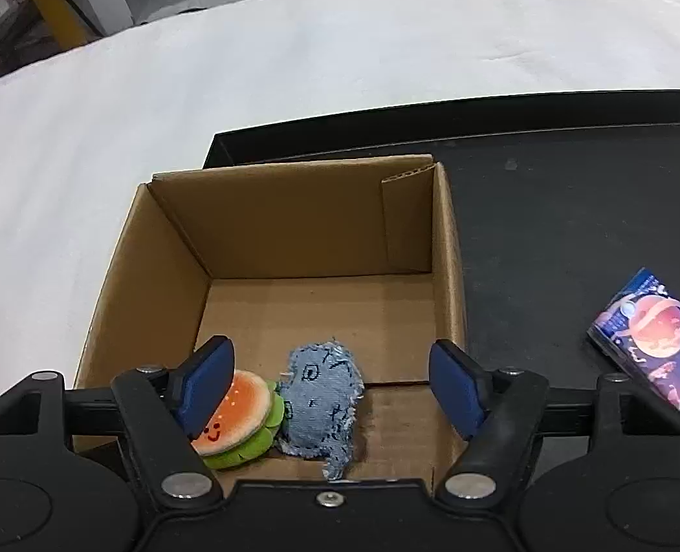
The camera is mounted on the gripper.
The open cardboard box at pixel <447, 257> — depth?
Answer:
18.2 cm.
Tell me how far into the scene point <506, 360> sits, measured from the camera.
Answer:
25.4 cm.
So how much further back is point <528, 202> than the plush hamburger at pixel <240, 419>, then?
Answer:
7.8 cm.
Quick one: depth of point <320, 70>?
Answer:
44.6 cm.
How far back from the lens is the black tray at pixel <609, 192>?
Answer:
29.2 cm.
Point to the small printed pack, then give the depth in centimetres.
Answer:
<654, 335>, 21.8 cm
